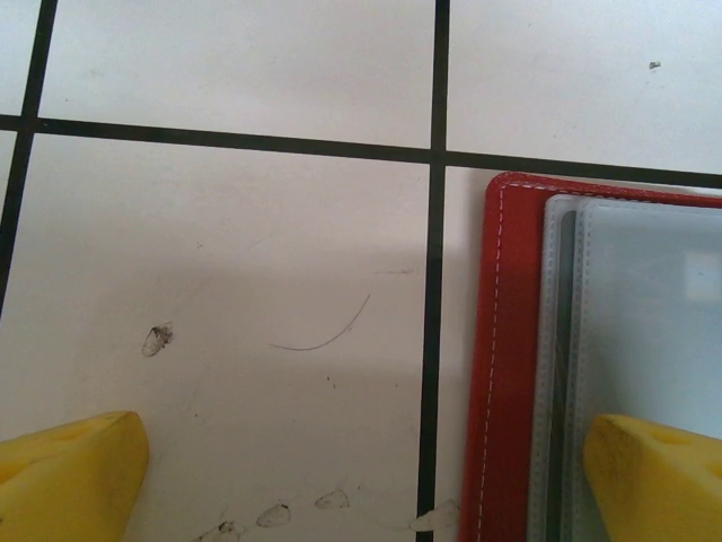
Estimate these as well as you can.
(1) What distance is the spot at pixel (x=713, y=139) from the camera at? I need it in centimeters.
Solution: 11.6 cm
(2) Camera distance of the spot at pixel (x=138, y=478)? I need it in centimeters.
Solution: 9.2 cm
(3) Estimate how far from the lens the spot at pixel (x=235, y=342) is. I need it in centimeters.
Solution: 10.2 cm
